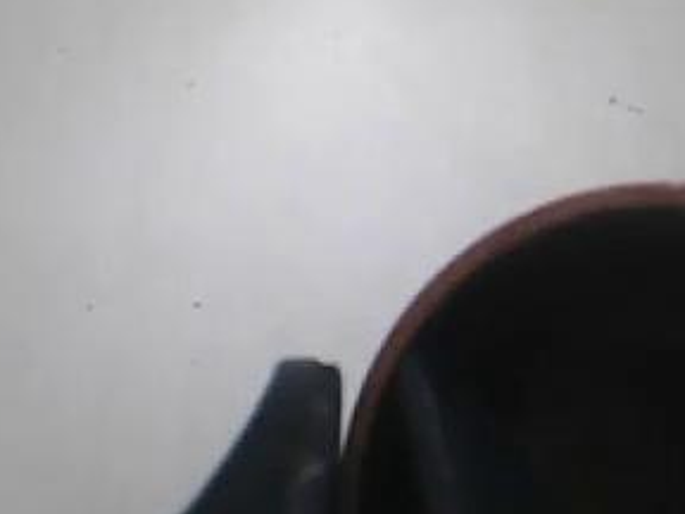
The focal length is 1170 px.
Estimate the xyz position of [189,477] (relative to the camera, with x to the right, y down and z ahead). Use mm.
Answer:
(-25, 35, 195)

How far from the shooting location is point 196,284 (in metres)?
0.21

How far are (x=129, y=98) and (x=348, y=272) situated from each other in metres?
0.06

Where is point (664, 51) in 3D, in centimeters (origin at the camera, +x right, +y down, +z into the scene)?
(7.1, -4.5, 25.4)

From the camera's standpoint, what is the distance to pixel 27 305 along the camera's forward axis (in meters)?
0.20

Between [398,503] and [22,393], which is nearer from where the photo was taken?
[398,503]

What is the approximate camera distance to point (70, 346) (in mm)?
202

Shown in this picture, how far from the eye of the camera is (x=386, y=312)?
214mm

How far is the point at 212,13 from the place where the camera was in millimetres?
241

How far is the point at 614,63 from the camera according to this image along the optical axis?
250 millimetres

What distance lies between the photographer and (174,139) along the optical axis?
8.86 inches

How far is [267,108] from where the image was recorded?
0.23 meters

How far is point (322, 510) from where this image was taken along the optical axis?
89 millimetres

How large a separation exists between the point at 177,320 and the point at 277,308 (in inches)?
0.69

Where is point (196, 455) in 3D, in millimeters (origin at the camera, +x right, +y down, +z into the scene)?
(-24, 32, 197)

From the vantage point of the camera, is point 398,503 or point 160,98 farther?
point 160,98

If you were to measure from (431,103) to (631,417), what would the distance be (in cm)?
9.6

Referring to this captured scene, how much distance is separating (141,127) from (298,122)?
0.100 ft

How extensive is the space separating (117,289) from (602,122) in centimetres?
10.5

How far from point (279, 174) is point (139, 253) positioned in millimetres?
31
